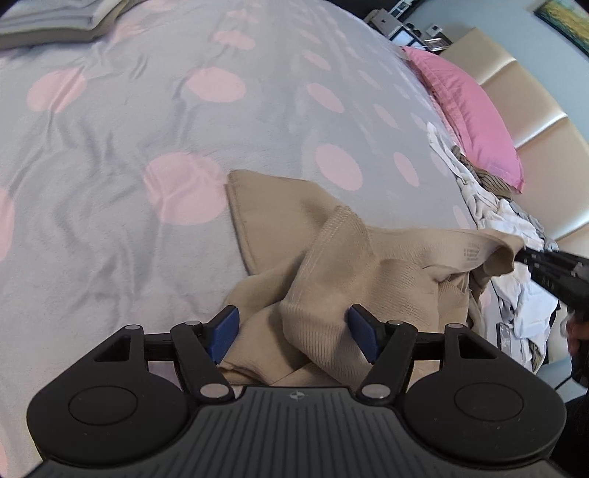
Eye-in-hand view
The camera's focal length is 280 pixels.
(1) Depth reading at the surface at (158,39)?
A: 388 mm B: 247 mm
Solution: B
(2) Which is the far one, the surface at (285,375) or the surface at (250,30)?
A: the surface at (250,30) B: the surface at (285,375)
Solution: A
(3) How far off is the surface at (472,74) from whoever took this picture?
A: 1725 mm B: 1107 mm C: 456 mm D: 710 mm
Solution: B
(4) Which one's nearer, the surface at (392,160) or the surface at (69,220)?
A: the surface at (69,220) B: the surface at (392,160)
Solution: A
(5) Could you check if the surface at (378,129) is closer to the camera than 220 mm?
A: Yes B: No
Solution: B
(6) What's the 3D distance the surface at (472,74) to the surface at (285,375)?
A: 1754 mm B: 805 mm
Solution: A
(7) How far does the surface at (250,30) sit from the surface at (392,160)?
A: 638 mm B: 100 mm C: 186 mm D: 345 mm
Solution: D
